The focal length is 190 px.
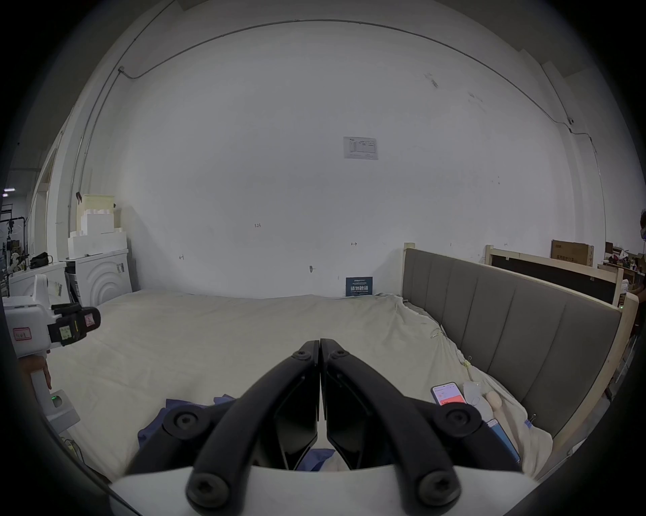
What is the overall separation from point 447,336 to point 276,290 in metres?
1.004

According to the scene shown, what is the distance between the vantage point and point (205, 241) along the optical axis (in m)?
1.161

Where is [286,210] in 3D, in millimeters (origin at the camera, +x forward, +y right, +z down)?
(1148, -228, -301)

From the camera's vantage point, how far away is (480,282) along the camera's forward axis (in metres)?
0.462

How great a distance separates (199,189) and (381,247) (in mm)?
1312

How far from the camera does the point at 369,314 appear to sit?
869mm

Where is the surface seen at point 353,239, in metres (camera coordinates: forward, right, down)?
(1.180, 0.184, -0.122)

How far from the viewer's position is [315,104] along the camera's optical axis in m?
1.042

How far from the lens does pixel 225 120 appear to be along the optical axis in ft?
3.409

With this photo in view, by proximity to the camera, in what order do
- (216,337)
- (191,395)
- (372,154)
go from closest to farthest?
(191,395), (216,337), (372,154)

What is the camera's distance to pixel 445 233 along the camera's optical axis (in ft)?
3.873

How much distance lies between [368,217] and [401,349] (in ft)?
2.692

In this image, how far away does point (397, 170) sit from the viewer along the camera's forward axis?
1120mm

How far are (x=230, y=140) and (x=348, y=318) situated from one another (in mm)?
1355

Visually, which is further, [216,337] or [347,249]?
[347,249]

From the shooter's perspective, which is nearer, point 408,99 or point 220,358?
point 220,358

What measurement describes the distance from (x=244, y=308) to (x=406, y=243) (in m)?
1.032

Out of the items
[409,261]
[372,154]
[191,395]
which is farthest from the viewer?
[372,154]

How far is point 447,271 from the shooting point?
0.655 metres

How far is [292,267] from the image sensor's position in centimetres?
119.7

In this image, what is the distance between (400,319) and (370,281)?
454 mm

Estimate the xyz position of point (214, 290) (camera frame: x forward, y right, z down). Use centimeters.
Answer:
(120.5, -77.7, 22.6)

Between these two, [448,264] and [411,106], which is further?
[411,106]
